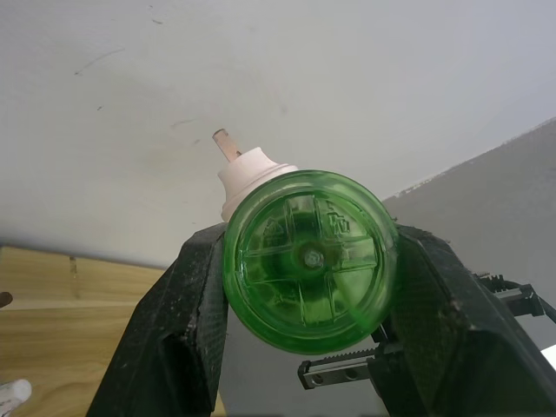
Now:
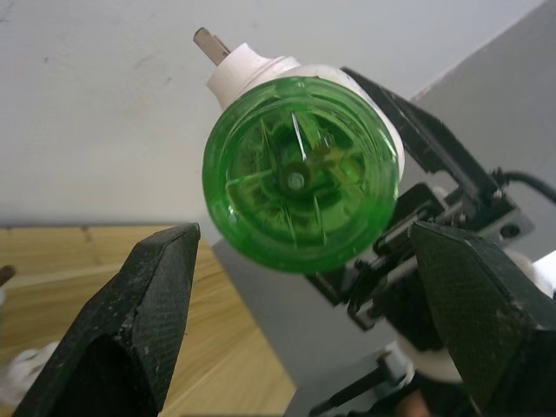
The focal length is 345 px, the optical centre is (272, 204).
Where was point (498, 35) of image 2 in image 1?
[483, 152]
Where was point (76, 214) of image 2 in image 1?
[68, 243]
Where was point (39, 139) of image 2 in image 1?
[63, 171]
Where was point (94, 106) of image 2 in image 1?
[123, 152]
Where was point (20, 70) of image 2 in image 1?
[73, 113]
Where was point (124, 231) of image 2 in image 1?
[109, 267]
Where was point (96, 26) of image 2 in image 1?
[151, 90]
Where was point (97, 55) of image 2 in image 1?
[143, 112]
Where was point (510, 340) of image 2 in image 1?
on the gripper
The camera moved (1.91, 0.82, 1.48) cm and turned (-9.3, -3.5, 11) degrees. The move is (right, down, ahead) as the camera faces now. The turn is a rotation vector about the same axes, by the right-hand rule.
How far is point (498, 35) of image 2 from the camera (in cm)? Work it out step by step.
Same point in image 1: (483, 152)
Lens distortion: too large to triangulate
Depth ≈ 52.7 cm
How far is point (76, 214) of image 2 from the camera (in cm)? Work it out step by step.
Same point in image 1: (68, 243)
Lens distortion: small
With the camera's turn undone = (68, 243) rotated by (9.3, 3.5, -11) degrees = (103, 221)
Shift in x = 103 - 76 = 27 px
Pixels from centre = 103 - 272 = -169 px
Depth = (focal length · move right - pixels from centre · move ahead) / shift = (345 · 1.91 - (-169) · 1.48) / 27 = (658.95 - (-250.12)) / 27 = 909.07 / 27 = 33.7 cm
